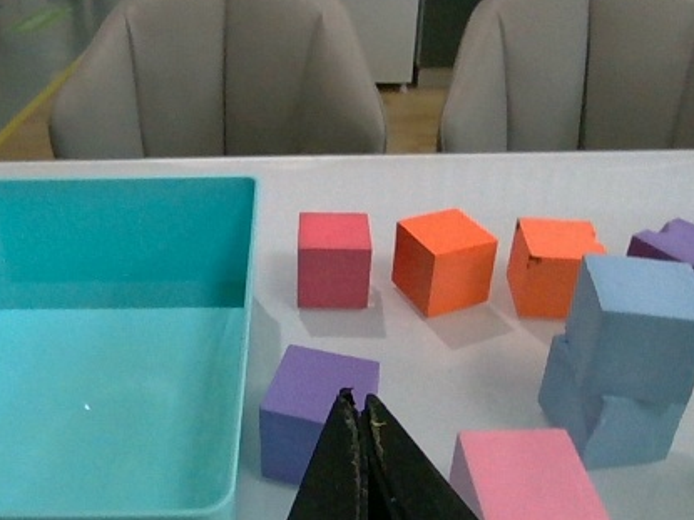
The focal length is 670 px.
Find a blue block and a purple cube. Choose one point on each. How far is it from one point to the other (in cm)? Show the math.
Blue block: pixel (641, 325), depth ≈ 35.6 cm
Purple cube: pixel (310, 377), depth ≈ 39.6 cm
Difference across the image ≈ 18.0 cm
Depth difference = 39.6 - 35.6 = 4.0 cm
Distance = sqrt(difference across the image^2 + depth difference^2) = sqrt(18.0^2 + 4.0^2) = 18.4 cm
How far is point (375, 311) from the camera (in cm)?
55.2
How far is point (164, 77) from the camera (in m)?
0.946
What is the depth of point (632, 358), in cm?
36.8
